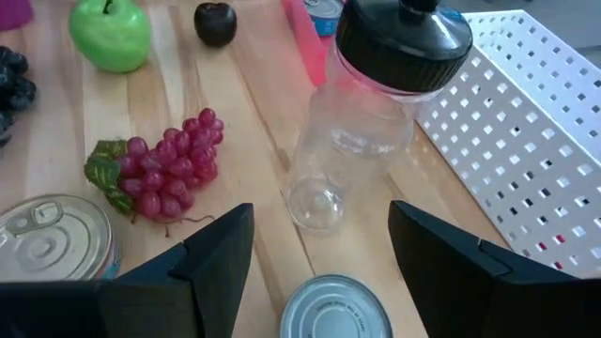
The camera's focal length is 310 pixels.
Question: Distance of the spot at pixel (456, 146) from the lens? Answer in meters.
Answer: 0.362 metres

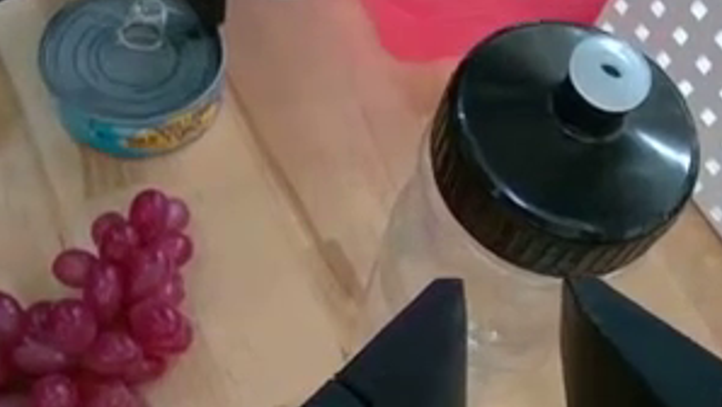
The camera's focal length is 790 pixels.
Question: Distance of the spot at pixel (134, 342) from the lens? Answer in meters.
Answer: 0.317 metres

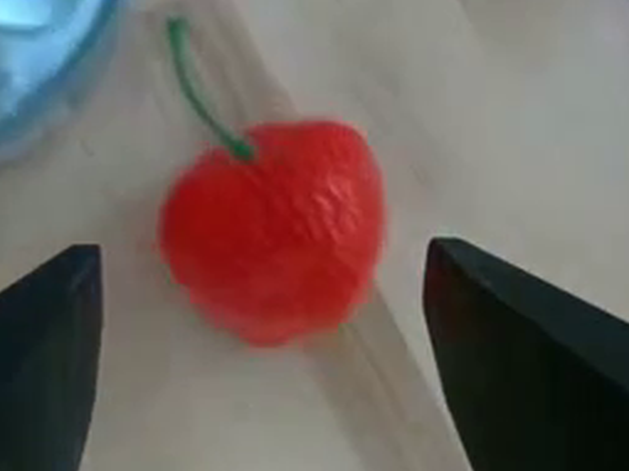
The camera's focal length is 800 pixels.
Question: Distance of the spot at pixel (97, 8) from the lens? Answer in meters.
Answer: 0.122 metres

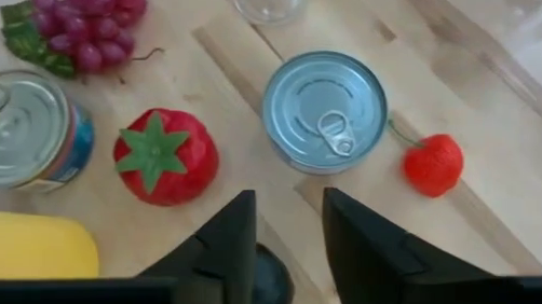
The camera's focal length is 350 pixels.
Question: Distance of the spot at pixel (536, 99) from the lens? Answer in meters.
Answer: 0.272 metres

